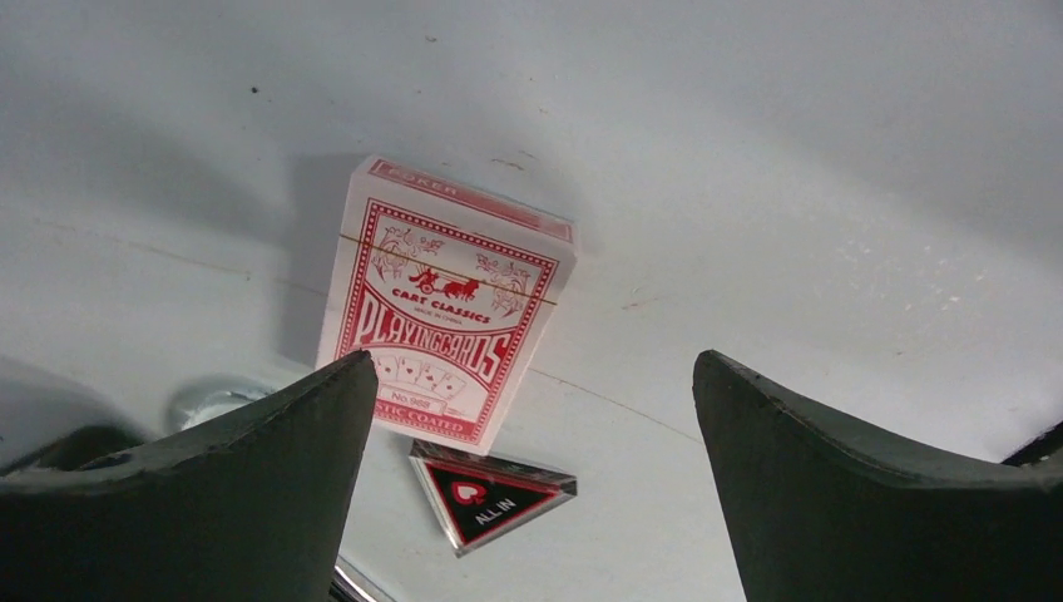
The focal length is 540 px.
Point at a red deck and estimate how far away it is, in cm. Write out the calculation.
Pixel: (445, 320)
Edges: (332, 276), (538, 344)
Size in the image = sqrt((538 - 332)^2 + (344 - 276)^2) = 217 px
Actual size ≈ 6.5 cm
Depth = focal length * actual size / size in the image = 540 * 6.5 / 217 = 16.2 cm
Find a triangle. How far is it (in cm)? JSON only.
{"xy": [489, 489], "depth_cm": 22.4}
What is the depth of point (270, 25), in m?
0.139
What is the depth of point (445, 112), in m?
0.150
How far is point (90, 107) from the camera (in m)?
0.151
